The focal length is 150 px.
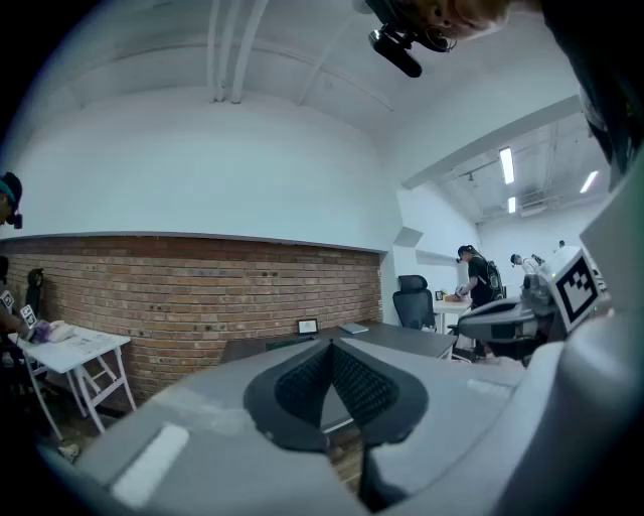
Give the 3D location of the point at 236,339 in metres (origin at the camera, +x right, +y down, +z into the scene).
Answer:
(-0.559, 0.513, 0.832)

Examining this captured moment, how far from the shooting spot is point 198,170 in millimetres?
747

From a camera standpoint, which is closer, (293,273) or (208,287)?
(208,287)

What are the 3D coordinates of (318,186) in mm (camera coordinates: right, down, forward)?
(-44, -576, 1138)

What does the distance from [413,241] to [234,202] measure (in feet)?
5.26

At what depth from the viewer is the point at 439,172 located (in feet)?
3.71

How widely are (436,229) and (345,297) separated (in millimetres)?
1872

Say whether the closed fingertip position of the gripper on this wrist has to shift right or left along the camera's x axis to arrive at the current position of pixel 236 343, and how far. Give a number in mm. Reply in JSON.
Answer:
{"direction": "left", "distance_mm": 538}

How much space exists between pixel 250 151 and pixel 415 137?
1.57m

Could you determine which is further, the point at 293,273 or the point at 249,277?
the point at 293,273

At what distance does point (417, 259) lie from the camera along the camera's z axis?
1791 mm

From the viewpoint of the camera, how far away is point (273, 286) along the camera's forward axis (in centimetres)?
100.4

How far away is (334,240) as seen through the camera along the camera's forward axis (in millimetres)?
1128

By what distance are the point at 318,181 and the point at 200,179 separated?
2.799 feet

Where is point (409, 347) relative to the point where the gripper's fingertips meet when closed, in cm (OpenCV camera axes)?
(44.2, 41.2, 56.8)

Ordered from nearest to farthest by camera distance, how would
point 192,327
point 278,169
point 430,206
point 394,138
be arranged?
point 192,327 → point 278,169 → point 394,138 → point 430,206

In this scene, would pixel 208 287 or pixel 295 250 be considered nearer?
pixel 208 287

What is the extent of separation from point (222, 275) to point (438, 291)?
2.59 metres

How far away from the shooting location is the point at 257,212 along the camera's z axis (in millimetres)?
898

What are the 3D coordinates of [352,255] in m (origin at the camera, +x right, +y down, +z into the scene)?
(0.260, -0.035, 1.356)

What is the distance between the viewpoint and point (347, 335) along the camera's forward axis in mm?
958

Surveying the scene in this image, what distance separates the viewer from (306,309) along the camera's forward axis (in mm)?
1081

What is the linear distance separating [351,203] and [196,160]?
1239mm

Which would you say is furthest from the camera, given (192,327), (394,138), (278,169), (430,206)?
(430,206)

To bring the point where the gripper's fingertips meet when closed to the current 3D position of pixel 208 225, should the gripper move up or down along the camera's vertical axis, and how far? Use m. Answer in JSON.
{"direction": "up", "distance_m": 0.254}

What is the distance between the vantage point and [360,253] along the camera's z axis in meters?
1.40

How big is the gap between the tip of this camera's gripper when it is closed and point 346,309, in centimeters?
119.6
